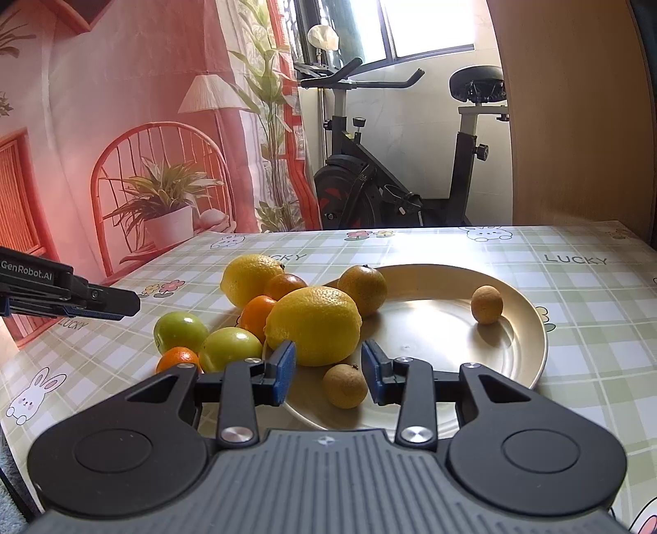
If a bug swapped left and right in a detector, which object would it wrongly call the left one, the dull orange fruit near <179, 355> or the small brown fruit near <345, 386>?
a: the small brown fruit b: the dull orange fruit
a
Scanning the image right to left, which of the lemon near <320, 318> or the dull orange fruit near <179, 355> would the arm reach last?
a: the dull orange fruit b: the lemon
a
